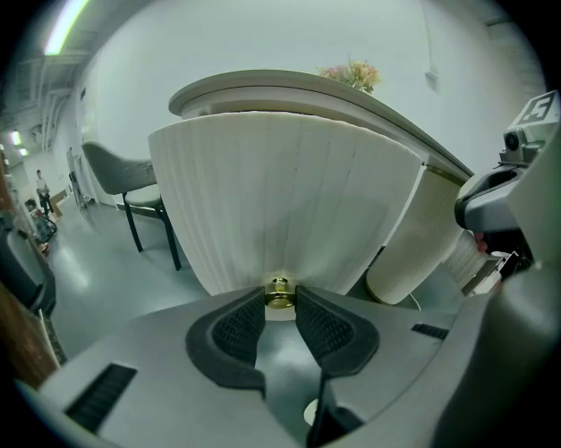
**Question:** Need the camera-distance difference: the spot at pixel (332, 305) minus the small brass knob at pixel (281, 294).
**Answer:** -0.030 metres.

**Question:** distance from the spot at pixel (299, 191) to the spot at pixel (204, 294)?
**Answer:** 0.808 metres.

